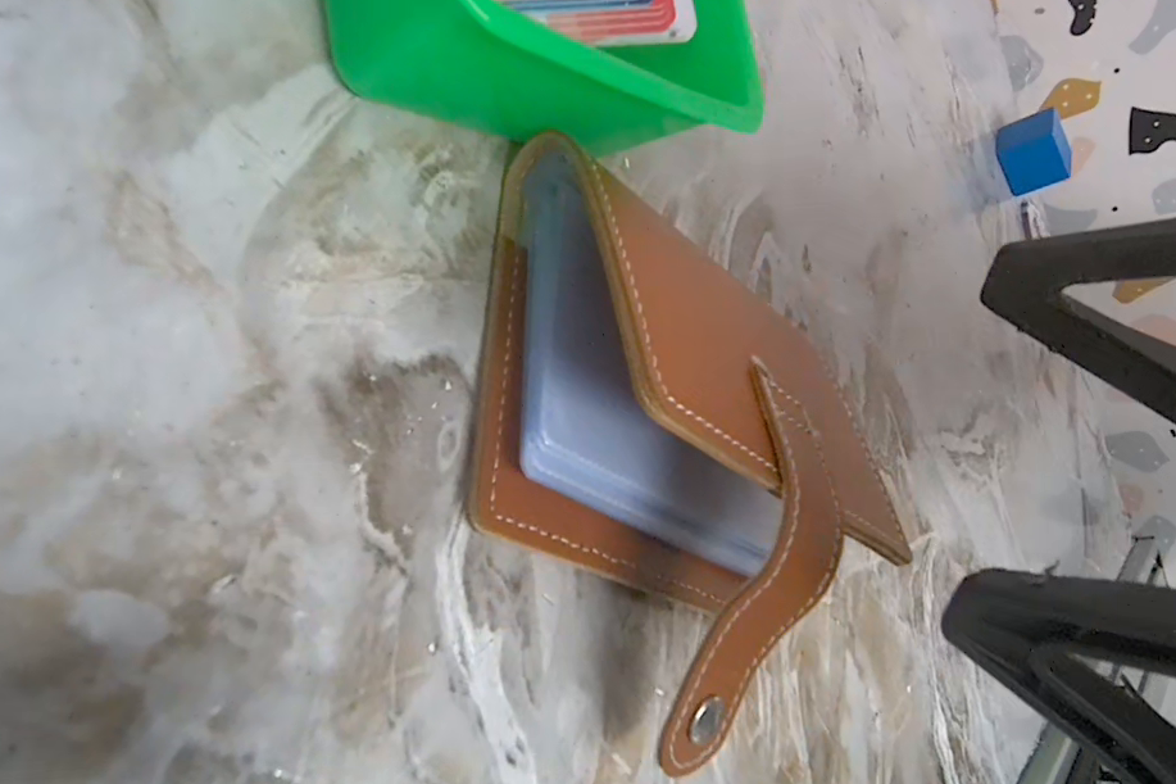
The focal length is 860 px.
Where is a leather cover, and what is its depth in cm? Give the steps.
Pixel: (730, 375)
Opposite edges: (498, 246), (791, 626)
Size in the image = sqrt((791 - 498)**2 + (626 - 246)**2) = 480 px
True size ~ 9.2 cm
Depth = focal length * true size / size in the image = 860 * 9.2 / 480 = 16.5 cm
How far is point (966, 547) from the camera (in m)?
0.346
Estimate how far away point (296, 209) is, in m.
0.147
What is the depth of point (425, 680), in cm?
14.7
